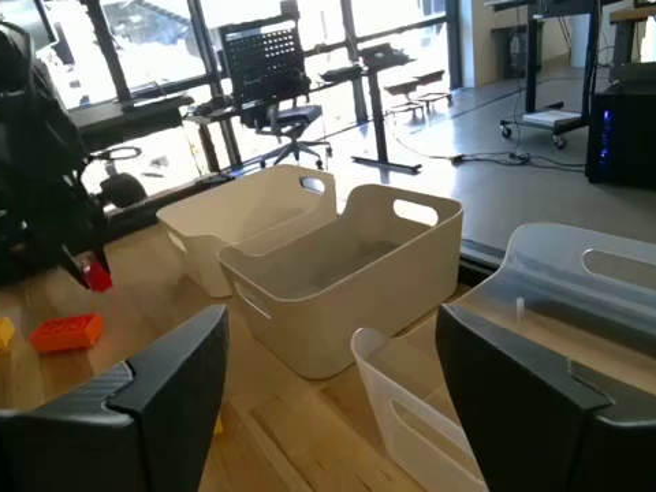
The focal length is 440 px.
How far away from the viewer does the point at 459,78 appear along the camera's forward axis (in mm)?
4670

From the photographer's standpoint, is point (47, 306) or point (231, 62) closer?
point (47, 306)

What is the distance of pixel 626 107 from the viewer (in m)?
2.43

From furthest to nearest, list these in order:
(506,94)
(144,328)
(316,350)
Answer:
(506,94) → (144,328) → (316,350)

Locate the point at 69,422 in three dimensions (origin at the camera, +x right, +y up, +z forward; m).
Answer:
(-0.025, -0.017, 0.041)

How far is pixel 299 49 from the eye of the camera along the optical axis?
2542 millimetres

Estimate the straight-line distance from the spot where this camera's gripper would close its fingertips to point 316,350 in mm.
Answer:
227

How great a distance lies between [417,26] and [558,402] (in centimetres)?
470.5

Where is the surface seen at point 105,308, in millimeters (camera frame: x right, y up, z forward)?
(-263, -74, 504)

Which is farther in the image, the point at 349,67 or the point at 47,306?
the point at 349,67

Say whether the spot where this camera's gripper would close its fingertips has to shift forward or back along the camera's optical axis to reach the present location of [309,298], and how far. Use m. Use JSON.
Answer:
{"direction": "forward", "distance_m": 0.191}

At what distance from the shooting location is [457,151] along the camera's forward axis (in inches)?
131.46

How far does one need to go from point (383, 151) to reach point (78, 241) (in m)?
3.08

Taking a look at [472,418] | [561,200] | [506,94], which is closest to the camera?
[472,418]

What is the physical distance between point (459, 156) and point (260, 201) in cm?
296.0

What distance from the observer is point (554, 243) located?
334 mm

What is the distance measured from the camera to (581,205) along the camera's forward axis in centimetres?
236.9

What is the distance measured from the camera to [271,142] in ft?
12.36

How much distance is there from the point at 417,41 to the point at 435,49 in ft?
0.80

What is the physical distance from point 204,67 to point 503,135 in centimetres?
238.6

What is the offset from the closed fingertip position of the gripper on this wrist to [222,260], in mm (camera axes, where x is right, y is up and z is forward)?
(-94, 7, 269)

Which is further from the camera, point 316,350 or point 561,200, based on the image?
point 561,200

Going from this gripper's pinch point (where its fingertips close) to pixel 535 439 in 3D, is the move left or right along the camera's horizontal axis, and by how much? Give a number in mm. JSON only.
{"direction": "right", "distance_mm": 30}

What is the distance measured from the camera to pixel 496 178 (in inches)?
113.84

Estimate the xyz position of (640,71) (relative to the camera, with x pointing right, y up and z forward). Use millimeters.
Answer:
(1703, 956, 2540)

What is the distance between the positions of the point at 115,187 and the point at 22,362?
0.692 ft

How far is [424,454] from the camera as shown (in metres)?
0.24
